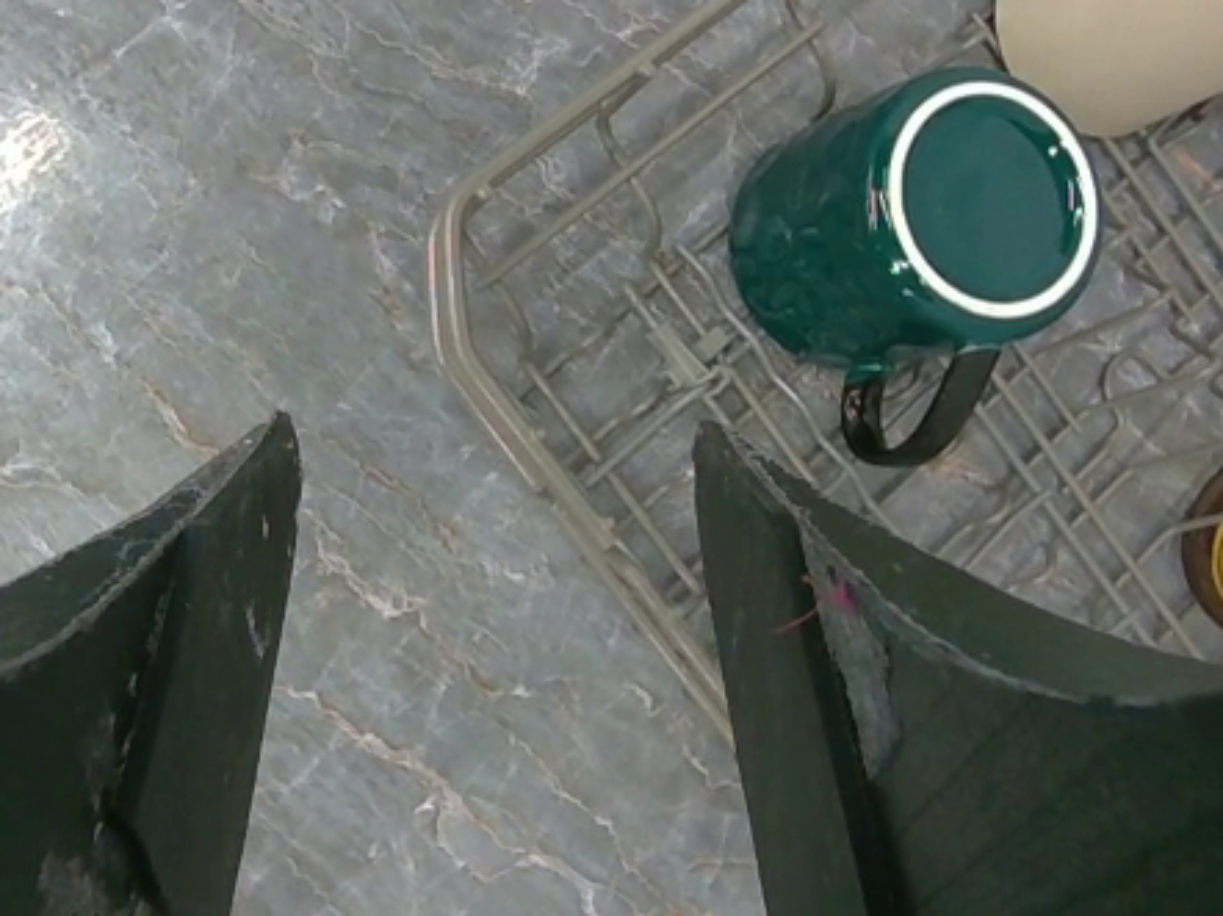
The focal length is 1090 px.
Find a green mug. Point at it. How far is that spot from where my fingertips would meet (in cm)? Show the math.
Where the fingertips would meet: pixel (496, 452), depth ≈ 14.9 cm
Green mug: pixel (922, 228), depth ≈ 30.2 cm
Forward = object depth - fingertip depth = 30.2 - 14.9 = 15.3 cm
Right of the fingertips ≈ 11.8 cm
Down from the fingertips ≈ -4.1 cm
Total distance = sqrt(forward^2 + right^2 + down^2) = sqrt(15.3^2 + 11.8^2 + (-4.1)^2) = 19.8 cm
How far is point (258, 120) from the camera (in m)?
0.358
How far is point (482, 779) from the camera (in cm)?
35.5
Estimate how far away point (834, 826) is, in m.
0.089
